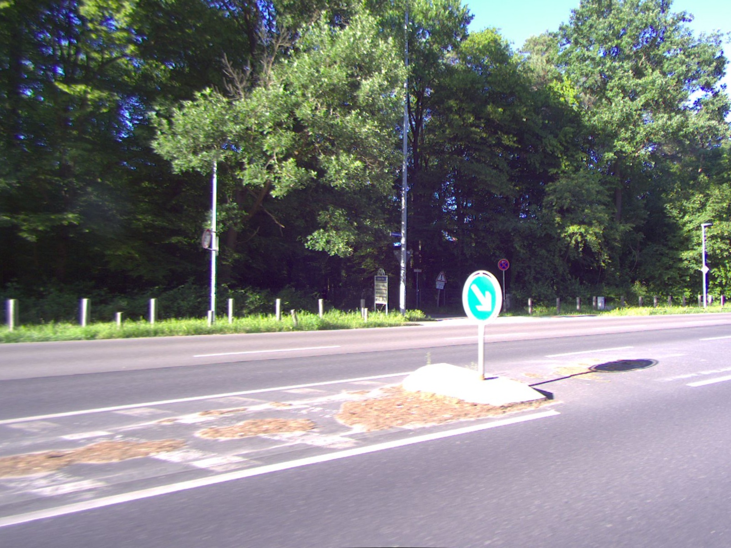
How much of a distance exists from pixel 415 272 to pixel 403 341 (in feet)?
65.3

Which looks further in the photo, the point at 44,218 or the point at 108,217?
the point at 108,217

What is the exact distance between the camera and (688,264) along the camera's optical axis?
30314mm

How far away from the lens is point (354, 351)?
8.78 metres

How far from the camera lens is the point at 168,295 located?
56.2ft

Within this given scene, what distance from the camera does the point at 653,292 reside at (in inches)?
1182

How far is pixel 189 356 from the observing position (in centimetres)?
814

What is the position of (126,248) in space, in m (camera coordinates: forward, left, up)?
(17.15, 8.68, 0.91)

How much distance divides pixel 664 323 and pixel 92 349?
16587 mm

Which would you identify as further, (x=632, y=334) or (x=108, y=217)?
(x=108, y=217)

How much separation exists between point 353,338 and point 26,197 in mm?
12830

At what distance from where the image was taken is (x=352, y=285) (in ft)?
141

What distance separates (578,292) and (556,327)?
48.9 ft

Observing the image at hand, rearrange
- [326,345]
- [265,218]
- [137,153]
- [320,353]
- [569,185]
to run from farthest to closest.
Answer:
[569,185], [265,218], [137,153], [326,345], [320,353]

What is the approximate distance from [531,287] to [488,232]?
13.8ft

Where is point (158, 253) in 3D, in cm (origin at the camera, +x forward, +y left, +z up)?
(1856, 819, 78)

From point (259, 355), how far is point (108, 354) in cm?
260

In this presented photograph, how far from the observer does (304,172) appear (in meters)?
12.9

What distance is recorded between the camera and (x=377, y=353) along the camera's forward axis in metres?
8.57

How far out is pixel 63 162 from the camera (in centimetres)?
1809

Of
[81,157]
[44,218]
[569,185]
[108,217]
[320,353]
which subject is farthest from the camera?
[569,185]

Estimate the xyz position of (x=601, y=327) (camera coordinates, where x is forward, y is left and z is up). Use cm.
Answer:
(1340, -730, -160)

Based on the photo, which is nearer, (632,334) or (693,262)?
(632,334)
